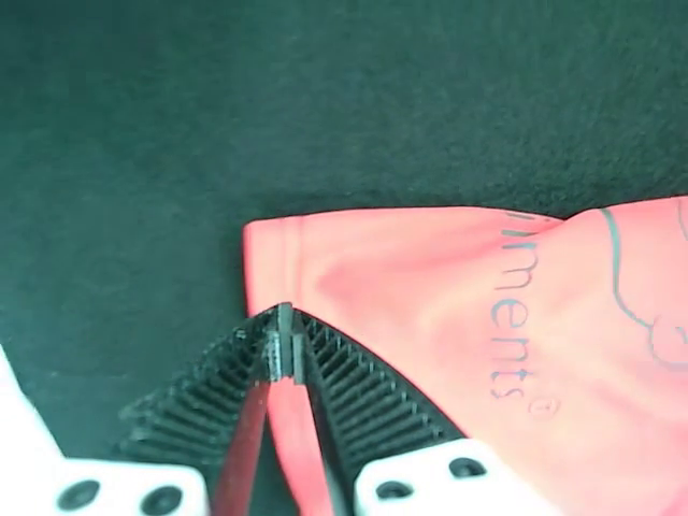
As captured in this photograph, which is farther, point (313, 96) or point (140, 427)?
point (313, 96)

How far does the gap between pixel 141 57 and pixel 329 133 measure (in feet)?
0.210

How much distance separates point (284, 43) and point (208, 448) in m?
0.123

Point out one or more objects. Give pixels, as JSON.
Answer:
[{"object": "red fabric", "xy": [431, 300]}]

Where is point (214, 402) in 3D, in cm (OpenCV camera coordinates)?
(-2.2, 2.8, 9.2)

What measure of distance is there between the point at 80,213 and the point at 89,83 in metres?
0.043

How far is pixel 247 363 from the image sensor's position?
0.346ft

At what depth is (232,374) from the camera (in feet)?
0.328

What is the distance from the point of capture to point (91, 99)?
0.159 m

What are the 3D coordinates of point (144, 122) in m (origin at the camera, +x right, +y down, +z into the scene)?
(-0.062, -0.042, 0.161)

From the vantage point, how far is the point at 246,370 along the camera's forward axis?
10.2cm

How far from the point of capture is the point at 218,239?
0.172 metres

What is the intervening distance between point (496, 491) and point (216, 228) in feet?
0.410

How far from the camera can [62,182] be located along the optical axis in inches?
6.54

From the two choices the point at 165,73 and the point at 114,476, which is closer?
the point at 114,476

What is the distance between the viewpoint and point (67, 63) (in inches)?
6.12

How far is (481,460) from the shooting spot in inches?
3.08

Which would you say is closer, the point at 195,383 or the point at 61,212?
the point at 195,383
